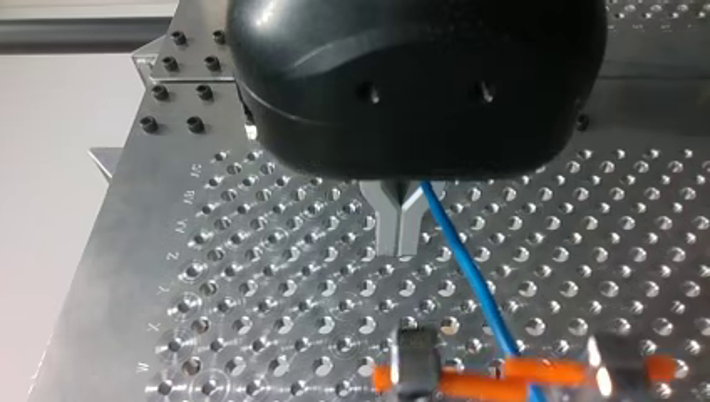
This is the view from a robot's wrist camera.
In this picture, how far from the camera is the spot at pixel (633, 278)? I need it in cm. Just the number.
25.7
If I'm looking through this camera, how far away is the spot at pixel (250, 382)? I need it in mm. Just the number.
231
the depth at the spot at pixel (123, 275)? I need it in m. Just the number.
0.265
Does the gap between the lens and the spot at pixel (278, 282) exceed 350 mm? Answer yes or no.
No
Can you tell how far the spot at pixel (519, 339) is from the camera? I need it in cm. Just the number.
24.0
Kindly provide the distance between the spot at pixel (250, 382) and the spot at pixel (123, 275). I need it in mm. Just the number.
92
